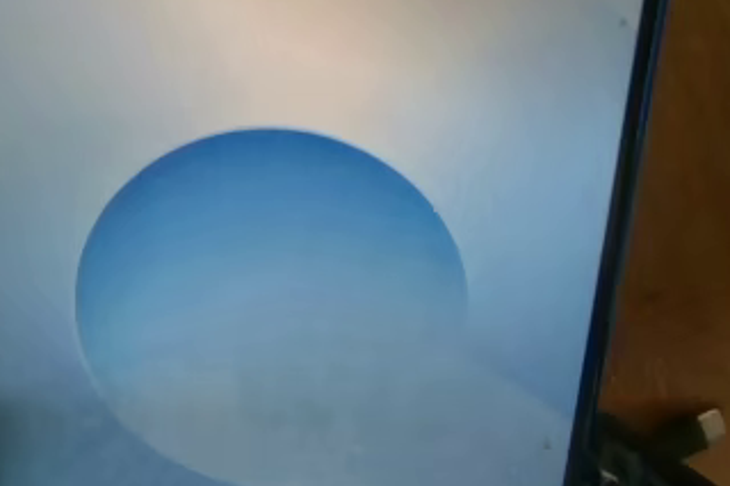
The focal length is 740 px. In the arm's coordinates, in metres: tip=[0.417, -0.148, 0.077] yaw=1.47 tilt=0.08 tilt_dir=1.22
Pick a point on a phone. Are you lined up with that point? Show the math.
Phone: at (277, 208)
Going straight down, the gripper lands at: (281, 448)
Error right in the picture ≈ -0.002 m
Error up in the picture ≈ 0.036 m
Picture right, in the arm's axes = (cos(yaw), sin(yaw)) = (cos(1.47), sin(1.47)) = (0.101, 0.995)
Picture up, in the arm's axes = (-sin(yaw), cos(yaw)) = (-0.995, 0.101)
Move = error right × picture right + error up × picture up = -0.002 × (0.101, 0.995) + 0.036 × (-0.995, 0.101) = (-0.036, 0.002) m
New position = tip + move = (0.417, -0.148) + (-0.036, 0.002) = (0.381, -0.146) m
Length of the move = √((-0.036)² + 0.002²) = 0.036 m
Lined up (within 0.02 m)? 0.036 ≥ 0.02, so no
